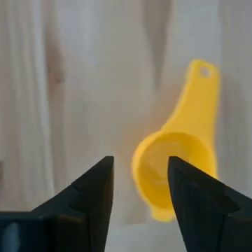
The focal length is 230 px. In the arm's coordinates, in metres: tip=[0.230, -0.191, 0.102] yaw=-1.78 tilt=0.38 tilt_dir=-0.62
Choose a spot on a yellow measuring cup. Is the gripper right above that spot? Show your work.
Yellow measuring cup: at (197, 106)
Going straight down, the gripper lands at: (116, 147)
Gap right in the image ≈ 0.065 m
Gap up in the image ≈ 0.036 m
Image right, in the arm's axes = (cos(yaw), sin(yaw)) = (cos(-1.78), sin(-1.78)) = (-0.208, -0.978)
Image up, in the arm's axes = (-sin(yaw), cos(yaw)) = (0.978, -0.208)
Move = gap right × image right + gap up × image up = 0.065 × (-0.208, -0.978) + 0.036 × (0.978, -0.208) = (0.022, -0.071) m
Goal = tip + move = (0.230, -0.191) + (0.022, -0.071) = (0.252, -0.262) m
Length of the move = √(0.022² + (-0.071)²) = 0.074 m
Lined up (within 0.02 m)? 0.074 ≥ 0.02, so no
